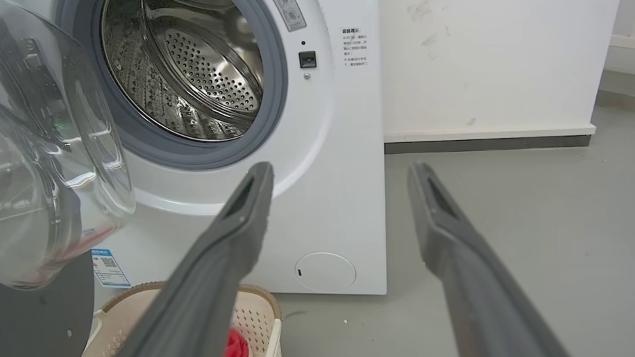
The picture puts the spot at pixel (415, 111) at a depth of 108 cm.
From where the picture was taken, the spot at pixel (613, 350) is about 56 cm away.
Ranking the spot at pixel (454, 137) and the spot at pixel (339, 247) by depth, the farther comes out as the spot at pixel (454, 137).
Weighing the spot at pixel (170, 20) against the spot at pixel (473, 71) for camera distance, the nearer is the spot at pixel (170, 20).
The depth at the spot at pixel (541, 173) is 98 cm.
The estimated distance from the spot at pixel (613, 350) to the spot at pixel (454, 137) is 69 cm.
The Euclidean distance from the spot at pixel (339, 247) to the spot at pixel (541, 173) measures 73 cm.
